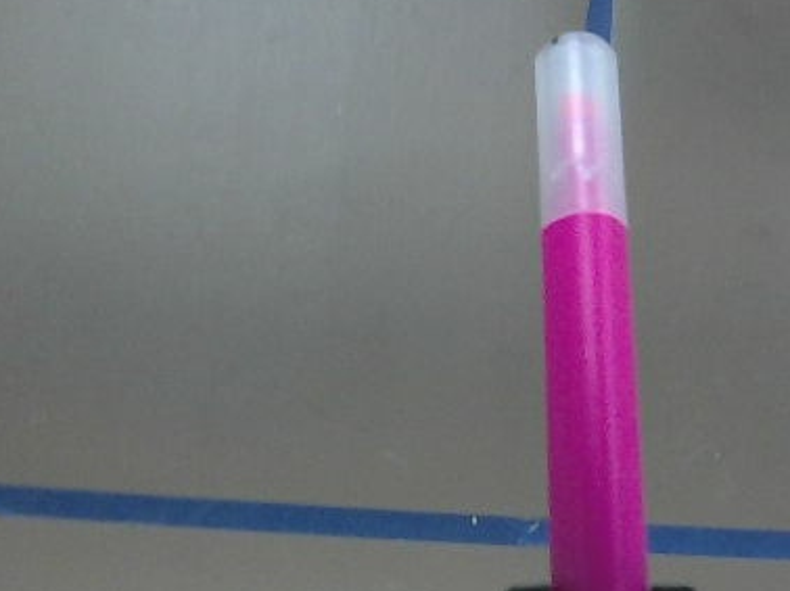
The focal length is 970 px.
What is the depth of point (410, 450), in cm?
34.2
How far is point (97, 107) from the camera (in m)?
0.356
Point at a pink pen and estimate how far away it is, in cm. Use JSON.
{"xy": [600, 589], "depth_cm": 14.7}
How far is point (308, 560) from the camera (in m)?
0.333
